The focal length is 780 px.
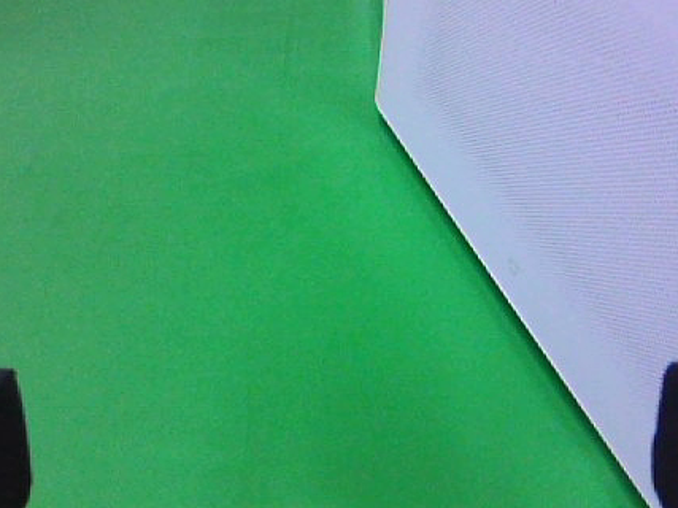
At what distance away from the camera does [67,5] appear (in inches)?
24.06

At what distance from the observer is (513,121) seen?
0.375 meters

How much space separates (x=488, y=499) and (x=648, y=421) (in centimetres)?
8.1

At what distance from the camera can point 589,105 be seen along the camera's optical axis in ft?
1.042

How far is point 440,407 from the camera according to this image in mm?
398

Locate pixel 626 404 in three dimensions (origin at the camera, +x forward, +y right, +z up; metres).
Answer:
(0.355, 0.129, -0.067)

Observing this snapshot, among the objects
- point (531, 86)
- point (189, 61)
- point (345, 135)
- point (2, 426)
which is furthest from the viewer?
point (189, 61)

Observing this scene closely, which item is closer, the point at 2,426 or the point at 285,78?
the point at 2,426

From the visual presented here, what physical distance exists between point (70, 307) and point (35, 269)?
36 mm

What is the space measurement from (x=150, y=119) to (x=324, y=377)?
0.232 m

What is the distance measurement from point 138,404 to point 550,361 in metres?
0.211

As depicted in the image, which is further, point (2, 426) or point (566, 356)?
point (566, 356)

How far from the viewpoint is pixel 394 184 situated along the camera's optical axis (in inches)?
19.47

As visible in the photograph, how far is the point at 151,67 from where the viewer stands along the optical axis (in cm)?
56.6

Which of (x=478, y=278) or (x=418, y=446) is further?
(x=478, y=278)

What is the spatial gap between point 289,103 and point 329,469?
266mm

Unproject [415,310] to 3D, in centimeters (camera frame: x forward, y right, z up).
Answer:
(43.5, 4.2, -3.1)

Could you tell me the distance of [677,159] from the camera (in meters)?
0.280

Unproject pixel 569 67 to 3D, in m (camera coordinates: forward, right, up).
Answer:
(0.323, 0.096, 0.078)

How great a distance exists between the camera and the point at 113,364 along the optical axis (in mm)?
413

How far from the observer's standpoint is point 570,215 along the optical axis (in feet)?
1.154

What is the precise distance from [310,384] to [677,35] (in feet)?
0.783

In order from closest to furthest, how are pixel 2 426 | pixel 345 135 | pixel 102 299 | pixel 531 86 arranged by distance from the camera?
pixel 2 426, pixel 531 86, pixel 102 299, pixel 345 135
